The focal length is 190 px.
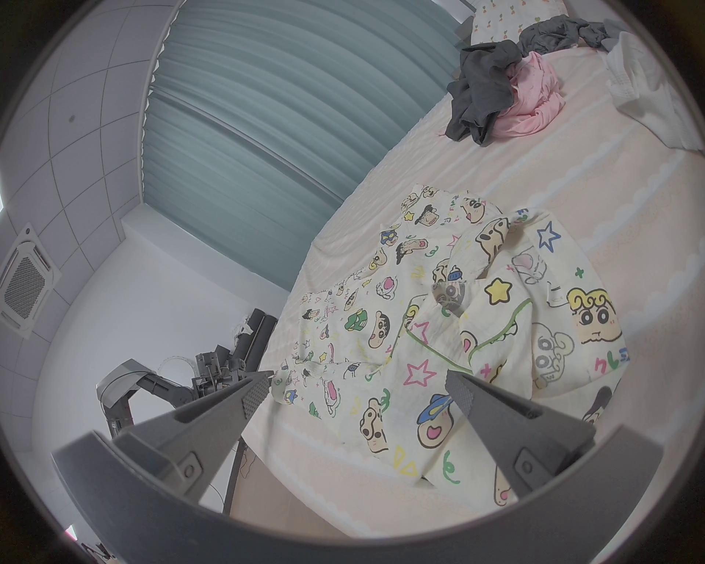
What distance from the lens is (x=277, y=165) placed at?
4.635ft

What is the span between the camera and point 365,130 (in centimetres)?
116.2

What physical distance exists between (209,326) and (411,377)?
8.387 feet

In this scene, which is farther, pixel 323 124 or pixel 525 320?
pixel 323 124

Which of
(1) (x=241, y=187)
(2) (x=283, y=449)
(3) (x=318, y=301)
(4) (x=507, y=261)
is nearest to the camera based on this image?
(4) (x=507, y=261)

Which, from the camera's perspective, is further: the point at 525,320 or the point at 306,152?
the point at 306,152

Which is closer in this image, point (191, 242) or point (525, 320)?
point (525, 320)

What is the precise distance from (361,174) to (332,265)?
1.135 meters

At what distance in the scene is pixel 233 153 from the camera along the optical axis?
1.324 metres

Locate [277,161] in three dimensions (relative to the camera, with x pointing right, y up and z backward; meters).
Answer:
(-0.642, 1.032, -1.394)

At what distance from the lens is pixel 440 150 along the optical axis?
40.5 cm

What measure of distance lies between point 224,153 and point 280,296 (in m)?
1.865

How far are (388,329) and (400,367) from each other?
81 millimetres

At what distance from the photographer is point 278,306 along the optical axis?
250.3 centimetres

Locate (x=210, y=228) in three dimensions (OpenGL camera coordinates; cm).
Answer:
(-174.4, 66.5, -194.6)

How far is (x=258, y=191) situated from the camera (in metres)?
1.609

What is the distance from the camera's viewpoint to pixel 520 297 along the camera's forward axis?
0.107 meters

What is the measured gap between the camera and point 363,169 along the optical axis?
1.392 meters

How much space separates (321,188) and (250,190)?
0.721 meters

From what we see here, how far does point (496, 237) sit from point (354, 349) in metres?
0.228

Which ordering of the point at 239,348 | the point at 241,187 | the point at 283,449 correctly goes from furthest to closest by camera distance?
the point at 239,348
the point at 241,187
the point at 283,449

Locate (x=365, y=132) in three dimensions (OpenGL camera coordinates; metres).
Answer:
(0.097, 1.102, -1.176)

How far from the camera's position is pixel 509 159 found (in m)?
0.196
